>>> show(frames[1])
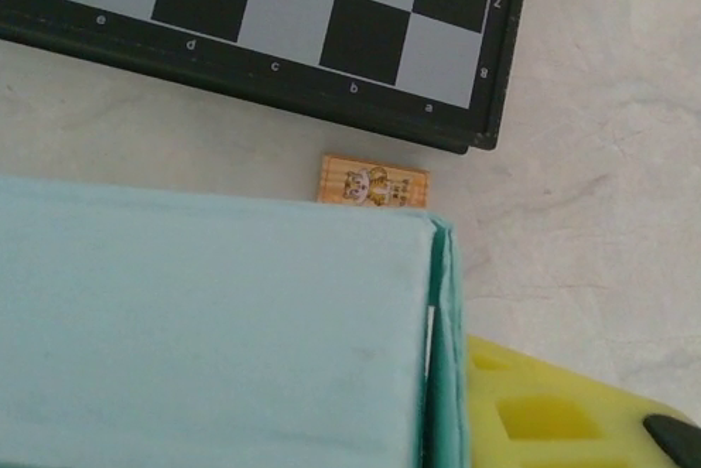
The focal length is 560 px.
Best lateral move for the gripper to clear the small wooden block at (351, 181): right.
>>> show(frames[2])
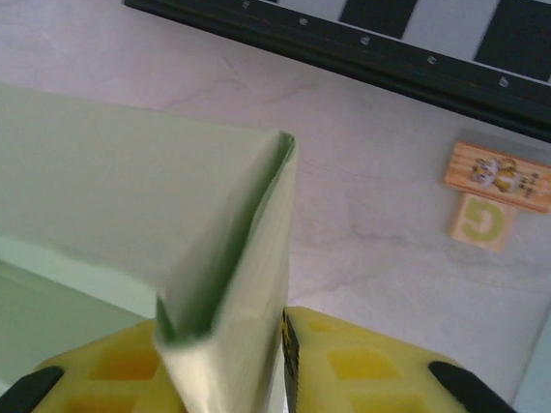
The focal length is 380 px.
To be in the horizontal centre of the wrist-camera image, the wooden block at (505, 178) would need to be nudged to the left.
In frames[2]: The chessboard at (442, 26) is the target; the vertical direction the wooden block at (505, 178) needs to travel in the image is up.
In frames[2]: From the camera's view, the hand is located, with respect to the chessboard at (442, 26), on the left.
